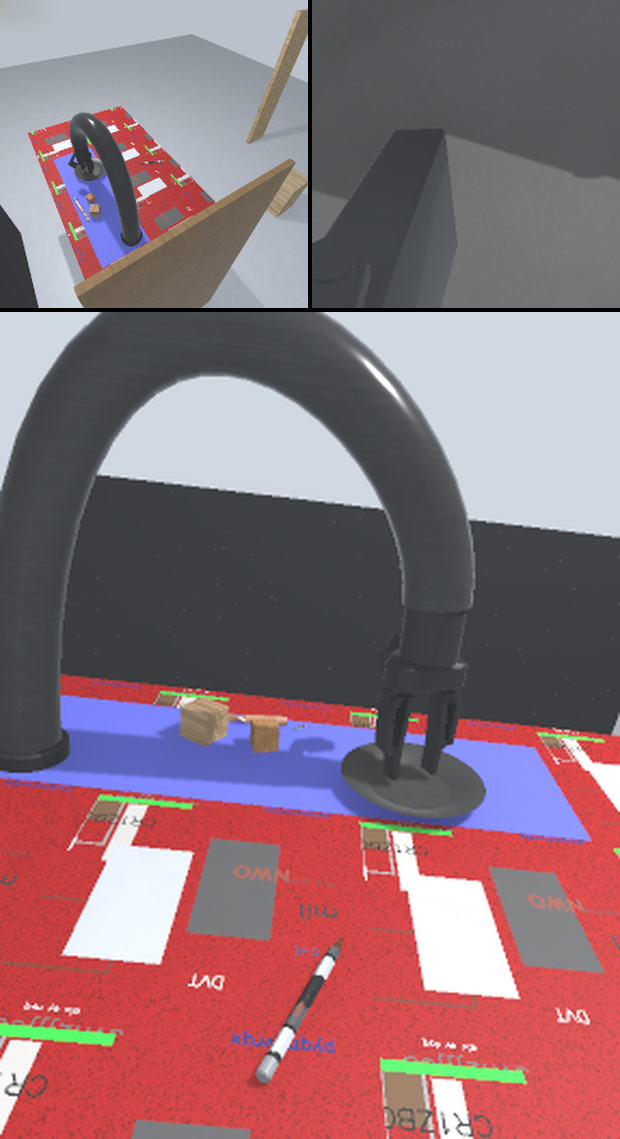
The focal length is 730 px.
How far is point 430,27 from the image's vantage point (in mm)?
119

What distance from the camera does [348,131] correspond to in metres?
0.13

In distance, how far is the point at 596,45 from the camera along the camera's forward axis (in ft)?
0.38

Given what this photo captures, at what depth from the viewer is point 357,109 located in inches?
5.03

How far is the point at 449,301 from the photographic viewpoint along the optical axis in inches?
5.80
